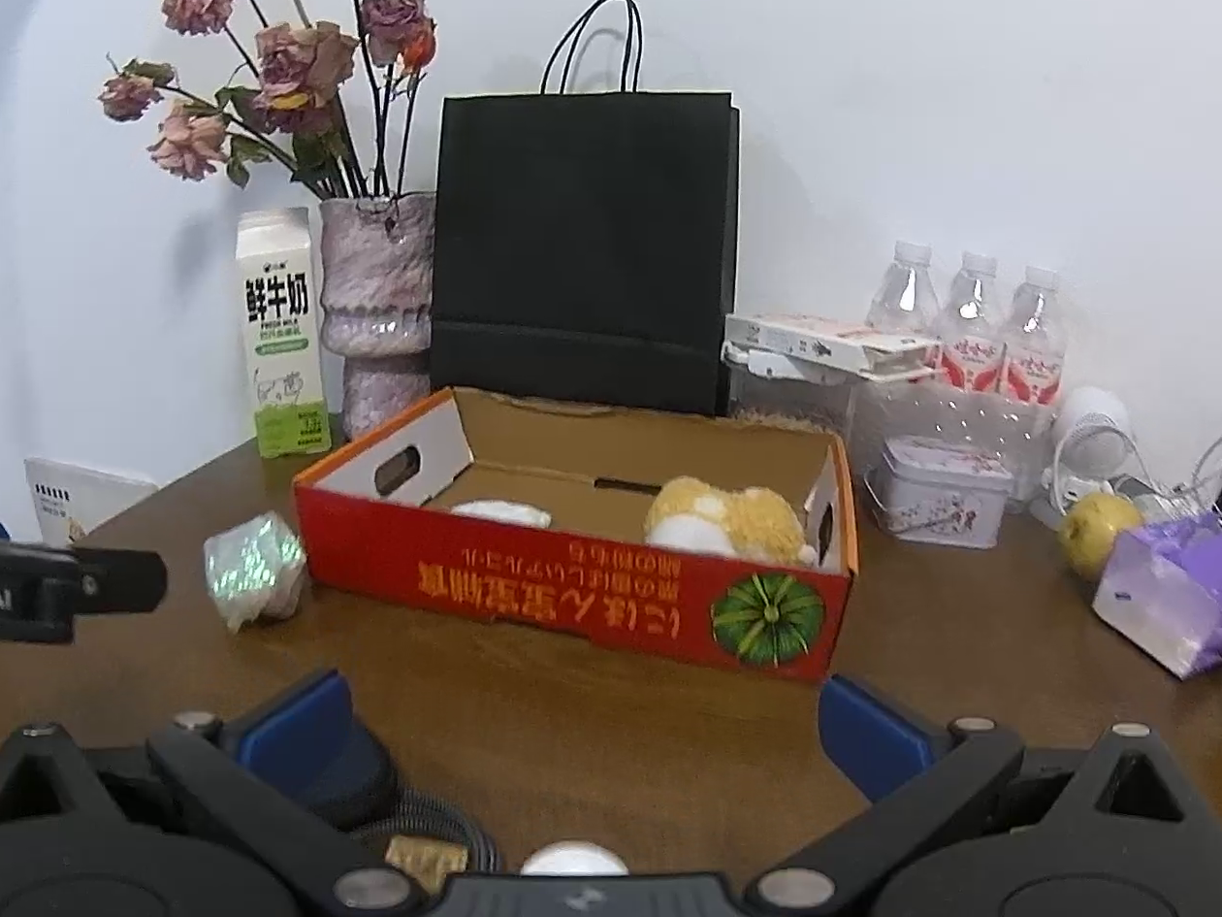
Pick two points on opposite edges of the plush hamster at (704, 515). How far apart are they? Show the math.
Real size ~ 10.0 cm
Endpoints: (649, 508), (802, 530)
Size in pixels = sqrt((802 - 649)**2 + (530 - 508)**2) = 155 px
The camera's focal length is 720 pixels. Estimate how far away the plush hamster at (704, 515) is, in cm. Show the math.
Depth = focal length * real size / size in pixels = 720 * 10.0 / 155 = 46.5 cm
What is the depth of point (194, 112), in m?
0.476
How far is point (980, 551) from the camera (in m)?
0.513
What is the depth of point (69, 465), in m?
1.006
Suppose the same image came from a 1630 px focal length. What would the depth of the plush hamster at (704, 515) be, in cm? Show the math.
Depth = focal length * real size / size in pixels = 1630 * 10.0 / 155 = 105.2 cm
